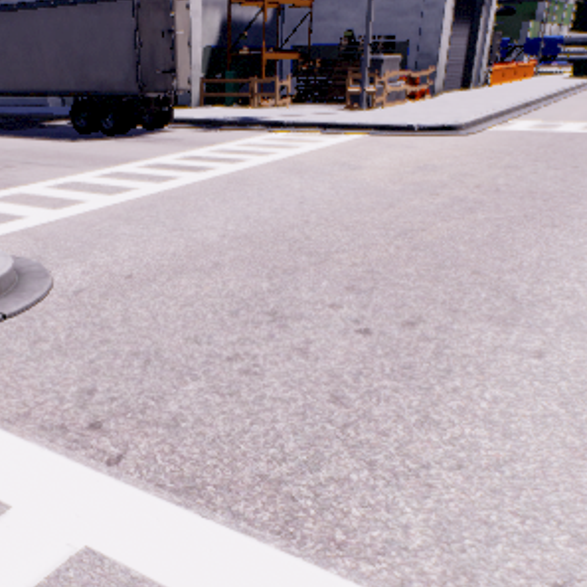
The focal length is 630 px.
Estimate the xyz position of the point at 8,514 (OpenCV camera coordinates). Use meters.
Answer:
(-1.55, 1.20, 3.12)

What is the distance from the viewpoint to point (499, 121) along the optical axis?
23.2m

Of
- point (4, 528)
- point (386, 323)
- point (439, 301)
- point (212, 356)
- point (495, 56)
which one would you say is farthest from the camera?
point (495, 56)

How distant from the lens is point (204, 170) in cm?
1426

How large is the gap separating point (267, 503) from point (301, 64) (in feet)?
111

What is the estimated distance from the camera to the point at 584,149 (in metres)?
17.1

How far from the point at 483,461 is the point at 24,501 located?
2.71m

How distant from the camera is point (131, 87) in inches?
801

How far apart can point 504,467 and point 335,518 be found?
1.17 metres

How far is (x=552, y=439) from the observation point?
420cm

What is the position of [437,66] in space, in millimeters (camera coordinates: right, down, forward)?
(6167, -9950, 31808)

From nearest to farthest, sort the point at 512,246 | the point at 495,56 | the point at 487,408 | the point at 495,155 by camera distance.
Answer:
the point at 487,408, the point at 512,246, the point at 495,155, the point at 495,56

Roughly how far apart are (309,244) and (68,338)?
397 centimetres

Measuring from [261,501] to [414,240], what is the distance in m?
5.96

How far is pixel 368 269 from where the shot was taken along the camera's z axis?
24.8 ft

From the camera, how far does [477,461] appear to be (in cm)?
391

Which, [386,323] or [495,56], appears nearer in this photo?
[386,323]

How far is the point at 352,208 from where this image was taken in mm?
10657

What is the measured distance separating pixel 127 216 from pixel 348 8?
86.6 ft

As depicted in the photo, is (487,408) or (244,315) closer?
(487,408)

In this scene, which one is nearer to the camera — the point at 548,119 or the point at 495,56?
the point at 548,119

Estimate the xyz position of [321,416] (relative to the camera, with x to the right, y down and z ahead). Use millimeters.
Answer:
(172, 855, 4330)

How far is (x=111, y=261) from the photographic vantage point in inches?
302
